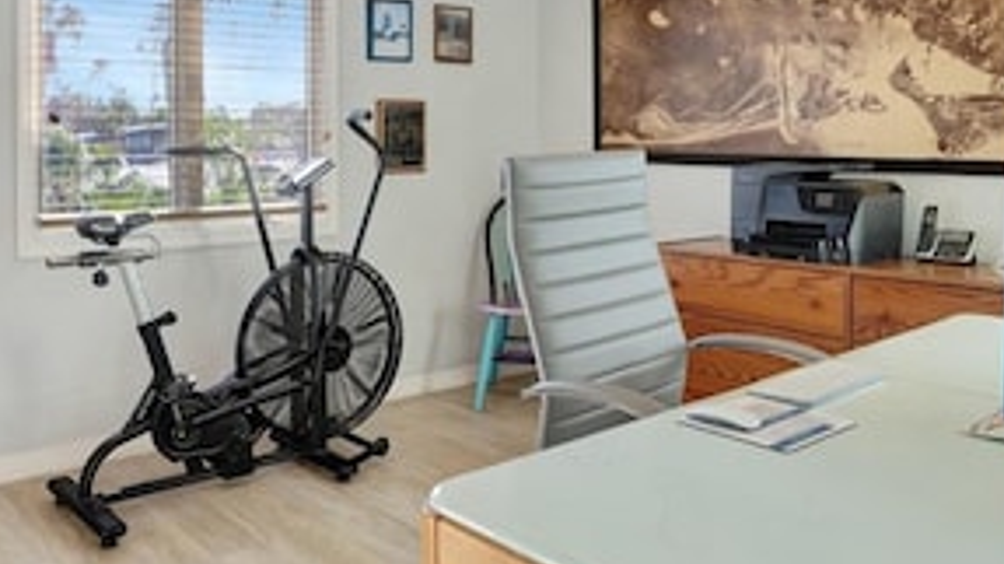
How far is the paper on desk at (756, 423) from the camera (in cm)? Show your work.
Opposite edges: (689, 407), (838, 435)
Actual size ~ 23.0 cm
Size in pixels = sqrt((838 - 689)**2 + (435 - 407)**2) = 152 px
Focal length ~ 930 px
Depth = focal length * actual size / size in pixels = 930 * 23.0 / 152 = 140.7 cm
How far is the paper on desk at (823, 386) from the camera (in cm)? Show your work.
Opposite edges: (752, 396), (877, 373)
Actual size ~ 22.4 cm
Size in pixels = sqrt((877 - 752)**2 + (396 - 373)**2) = 127 px
Depth = focal length * actual size / size in pixels = 930 * 22.4 / 127 = 164.0 cm
